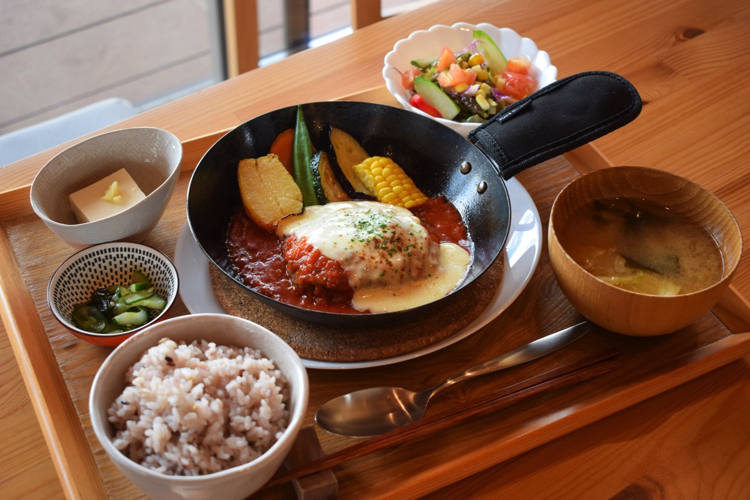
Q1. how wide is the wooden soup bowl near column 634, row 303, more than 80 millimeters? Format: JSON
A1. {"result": true}

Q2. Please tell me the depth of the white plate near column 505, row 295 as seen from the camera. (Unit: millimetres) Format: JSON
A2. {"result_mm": 640}

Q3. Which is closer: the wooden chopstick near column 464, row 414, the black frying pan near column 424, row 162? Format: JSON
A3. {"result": "wooden chopstick"}

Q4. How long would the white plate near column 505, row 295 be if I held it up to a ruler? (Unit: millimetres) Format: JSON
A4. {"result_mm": 230}

